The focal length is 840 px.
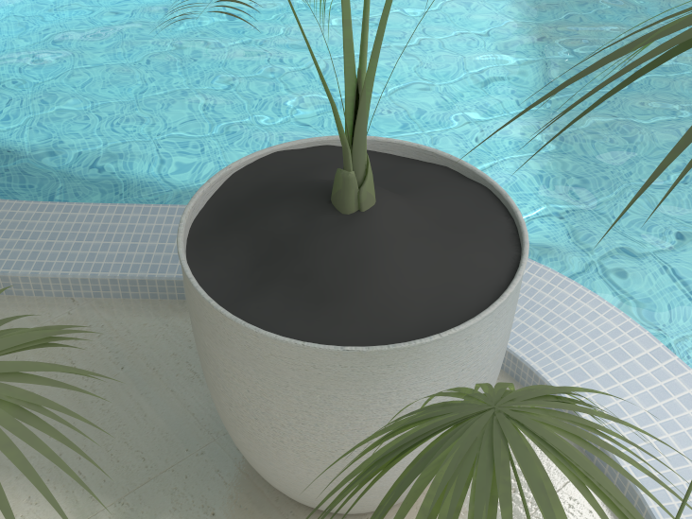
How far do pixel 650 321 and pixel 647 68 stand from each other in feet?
7.47

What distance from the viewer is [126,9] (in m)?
4.59

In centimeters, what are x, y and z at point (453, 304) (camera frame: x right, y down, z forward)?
(18, 8, 145)

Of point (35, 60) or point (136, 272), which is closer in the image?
point (136, 272)

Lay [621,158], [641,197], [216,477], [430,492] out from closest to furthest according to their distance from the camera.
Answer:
[430,492], [216,477], [641,197], [621,158]

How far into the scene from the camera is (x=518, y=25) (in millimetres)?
4497

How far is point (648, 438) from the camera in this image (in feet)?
6.30

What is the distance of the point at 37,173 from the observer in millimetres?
3328

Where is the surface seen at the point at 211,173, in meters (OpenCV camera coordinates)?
(-0.54, -0.34, 3.34)

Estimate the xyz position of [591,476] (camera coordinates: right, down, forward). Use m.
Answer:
(0.27, 0.24, 0.94)

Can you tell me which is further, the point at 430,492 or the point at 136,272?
the point at 136,272

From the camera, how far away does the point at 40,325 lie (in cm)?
229

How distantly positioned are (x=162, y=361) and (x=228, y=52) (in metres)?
2.39

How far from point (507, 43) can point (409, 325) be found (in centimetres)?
323

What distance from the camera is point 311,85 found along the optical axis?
12.9ft

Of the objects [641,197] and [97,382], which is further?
[641,197]

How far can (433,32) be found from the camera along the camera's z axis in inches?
174

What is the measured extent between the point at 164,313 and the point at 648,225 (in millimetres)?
1822

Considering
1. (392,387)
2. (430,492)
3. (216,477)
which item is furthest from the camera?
(216,477)

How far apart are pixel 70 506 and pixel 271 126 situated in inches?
83.3

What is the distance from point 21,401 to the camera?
1108 millimetres

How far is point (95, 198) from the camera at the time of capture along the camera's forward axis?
3.20m

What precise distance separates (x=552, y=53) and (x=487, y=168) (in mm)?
1181
